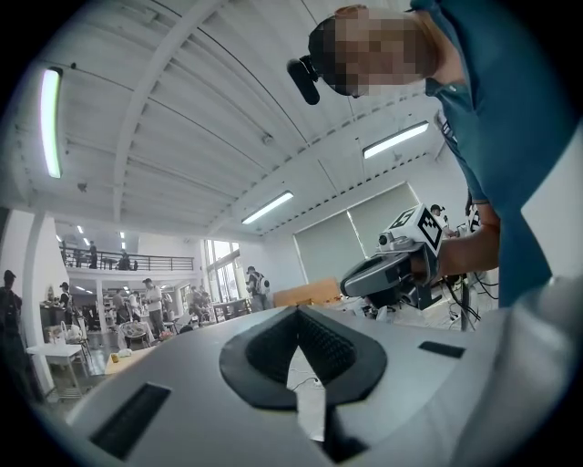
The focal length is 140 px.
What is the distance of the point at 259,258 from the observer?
455.3cm

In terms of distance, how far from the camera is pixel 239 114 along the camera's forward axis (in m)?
1.08

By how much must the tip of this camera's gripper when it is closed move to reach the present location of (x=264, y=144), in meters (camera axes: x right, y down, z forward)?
(-0.350, -1.185, 1.414)

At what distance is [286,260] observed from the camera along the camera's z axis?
4.08 m

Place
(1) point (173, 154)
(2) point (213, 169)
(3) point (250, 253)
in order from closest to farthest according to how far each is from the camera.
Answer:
(1) point (173, 154) < (2) point (213, 169) < (3) point (250, 253)

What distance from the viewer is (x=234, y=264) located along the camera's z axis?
489.9cm

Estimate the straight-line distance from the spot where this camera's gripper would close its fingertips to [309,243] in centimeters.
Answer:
380.0

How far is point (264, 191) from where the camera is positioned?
7.952 ft

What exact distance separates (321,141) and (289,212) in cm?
204.6

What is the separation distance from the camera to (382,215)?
300.5 cm

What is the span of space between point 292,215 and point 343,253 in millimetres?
1697

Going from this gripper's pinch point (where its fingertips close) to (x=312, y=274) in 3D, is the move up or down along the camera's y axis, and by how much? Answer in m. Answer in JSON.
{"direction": "down", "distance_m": 1.049}

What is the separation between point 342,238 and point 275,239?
79.96 inches

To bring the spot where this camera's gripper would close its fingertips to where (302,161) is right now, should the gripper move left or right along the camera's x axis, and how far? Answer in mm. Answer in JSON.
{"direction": "right", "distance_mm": 153}

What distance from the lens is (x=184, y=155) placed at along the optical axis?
1.25 metres

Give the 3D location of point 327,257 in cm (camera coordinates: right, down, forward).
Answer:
(95.5, 61.3, 360.6)

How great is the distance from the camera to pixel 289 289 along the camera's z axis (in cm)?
383.2

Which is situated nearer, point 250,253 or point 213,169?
point 213,169

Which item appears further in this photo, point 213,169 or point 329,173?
point 329,173

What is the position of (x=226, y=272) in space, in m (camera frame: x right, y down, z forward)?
(-2.539, 1.448, 4.936)

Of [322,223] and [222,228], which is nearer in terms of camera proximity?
[222,228]

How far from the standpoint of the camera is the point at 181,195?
180.4cm

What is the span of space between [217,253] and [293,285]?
10.983 feet

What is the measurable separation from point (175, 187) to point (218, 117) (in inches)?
48.44

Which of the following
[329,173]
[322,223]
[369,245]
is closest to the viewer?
[329,173]

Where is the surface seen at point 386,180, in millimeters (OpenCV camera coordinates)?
(2312, -1340, 2844)

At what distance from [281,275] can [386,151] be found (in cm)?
408.4
